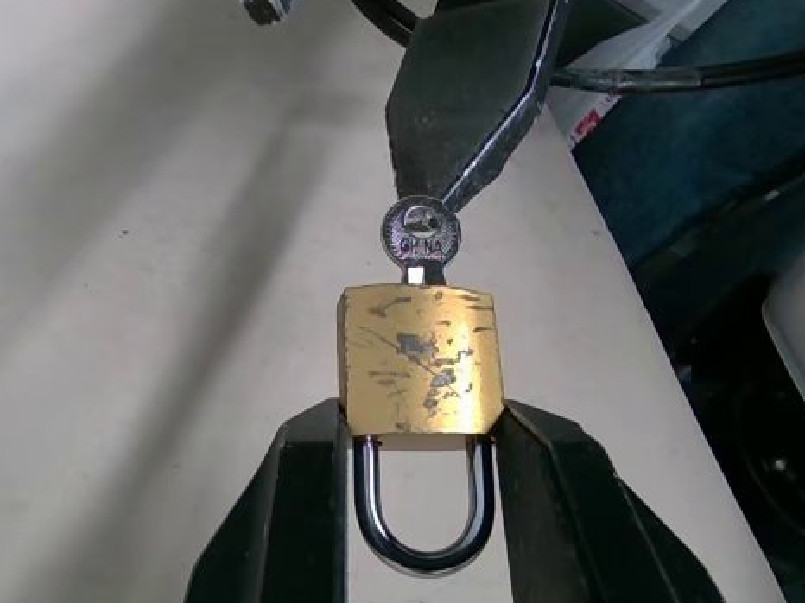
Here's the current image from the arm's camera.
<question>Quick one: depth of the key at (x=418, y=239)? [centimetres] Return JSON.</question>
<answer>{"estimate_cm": 10}</answer>
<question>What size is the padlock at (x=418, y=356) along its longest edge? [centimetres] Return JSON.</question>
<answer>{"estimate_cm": 5}</answer>
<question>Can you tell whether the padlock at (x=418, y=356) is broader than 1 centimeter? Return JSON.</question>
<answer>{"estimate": true}</answer>
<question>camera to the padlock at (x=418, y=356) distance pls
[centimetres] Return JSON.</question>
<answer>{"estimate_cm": 9}</answer>
